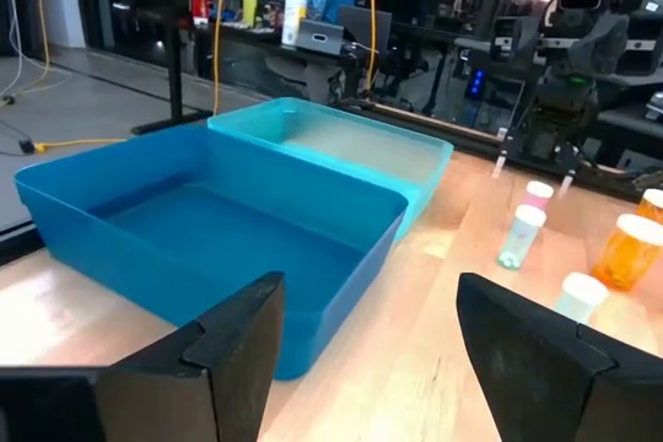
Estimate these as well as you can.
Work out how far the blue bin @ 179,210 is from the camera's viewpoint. 40.0 centimetres.
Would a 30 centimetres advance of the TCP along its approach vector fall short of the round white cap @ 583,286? No.
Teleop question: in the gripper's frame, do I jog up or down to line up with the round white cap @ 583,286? Down.
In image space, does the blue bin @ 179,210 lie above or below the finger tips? Above.
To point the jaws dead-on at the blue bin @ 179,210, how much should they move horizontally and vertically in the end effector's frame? 16.8 centimetres to the left / 6.7 centimetres down.
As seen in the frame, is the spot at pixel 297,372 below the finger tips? Yes.
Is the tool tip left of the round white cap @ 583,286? Yes.
